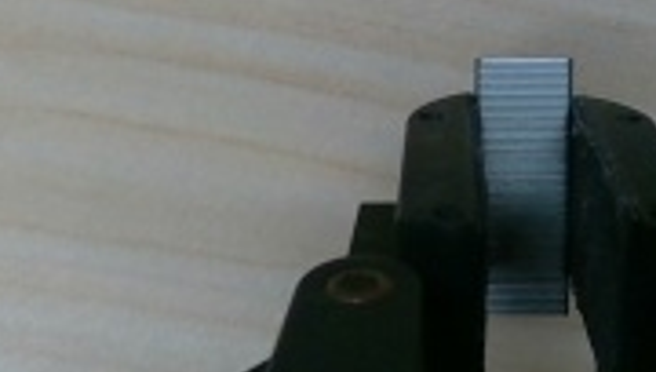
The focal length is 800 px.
### depth of the staple strip near 522,187
A rough figure will do.
The staple strip near 522,187 sits about 4 inches away.

### depth of point 1,249
A rough figure will do.
Point 1,249 sits about 5 inches away.

### depth of point 625,140
A rough figure will do.
Point 625,140 sits about 3 inches away.

### depth of point 570,337
A rough figure will do.
Point 570,337 sits about 5 inches away.

### depth of point 650,187
A rough figure will do.
Point 650,187 sits about 3 inches away.

### depth of point 56,304
A rough figure will do.
Point 56,304 sits about 5 inches away.

